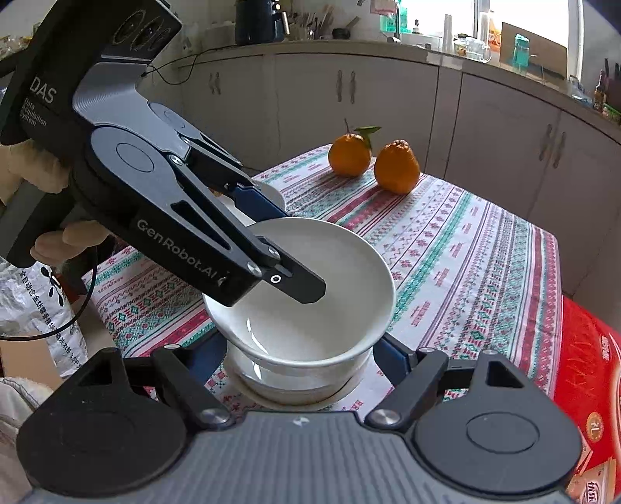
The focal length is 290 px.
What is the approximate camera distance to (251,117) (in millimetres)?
1404

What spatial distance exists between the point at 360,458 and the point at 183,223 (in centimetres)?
8.0

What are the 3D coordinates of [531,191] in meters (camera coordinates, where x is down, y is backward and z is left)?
(-0.274, -0.782, -0.842)

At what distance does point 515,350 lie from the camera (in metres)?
0.242

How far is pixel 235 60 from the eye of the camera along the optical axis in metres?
1.209

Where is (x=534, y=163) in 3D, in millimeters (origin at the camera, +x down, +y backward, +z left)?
(-362, -720, -823)

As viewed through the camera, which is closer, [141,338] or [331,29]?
[141,338]

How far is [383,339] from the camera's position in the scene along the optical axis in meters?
0.129

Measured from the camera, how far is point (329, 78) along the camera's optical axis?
1.026 m

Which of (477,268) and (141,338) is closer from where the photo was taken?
(141,338)

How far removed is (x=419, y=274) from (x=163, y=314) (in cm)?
30.2

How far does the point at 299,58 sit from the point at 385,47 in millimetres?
403

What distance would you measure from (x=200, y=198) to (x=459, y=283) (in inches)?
12.60

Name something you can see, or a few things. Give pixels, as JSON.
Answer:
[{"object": "printed plastic bag", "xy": [42, 309]}, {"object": "bowl", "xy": [329, 272]}]

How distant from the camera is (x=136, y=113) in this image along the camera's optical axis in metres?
0.111

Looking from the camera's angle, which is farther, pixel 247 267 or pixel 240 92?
pixel 240 92

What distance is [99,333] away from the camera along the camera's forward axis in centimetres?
91.8

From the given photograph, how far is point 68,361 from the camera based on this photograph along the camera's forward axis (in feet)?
2.244
